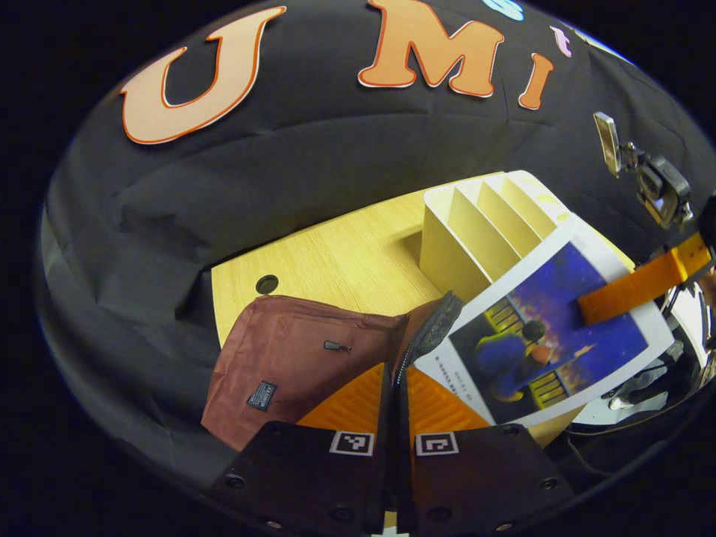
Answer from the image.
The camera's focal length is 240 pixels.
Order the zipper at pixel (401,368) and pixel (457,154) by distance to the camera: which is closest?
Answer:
zipper at pixel (401,368)
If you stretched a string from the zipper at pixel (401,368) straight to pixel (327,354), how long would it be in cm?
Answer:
21.7
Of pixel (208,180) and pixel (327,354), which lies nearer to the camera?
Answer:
pixel (327,354)
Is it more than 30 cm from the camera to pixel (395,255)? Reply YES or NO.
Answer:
YES
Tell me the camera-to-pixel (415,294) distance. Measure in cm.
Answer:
47.7
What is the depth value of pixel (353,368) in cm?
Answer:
30.8
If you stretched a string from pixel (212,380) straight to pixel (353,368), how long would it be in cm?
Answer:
21.4
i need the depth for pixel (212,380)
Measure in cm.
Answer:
26.6
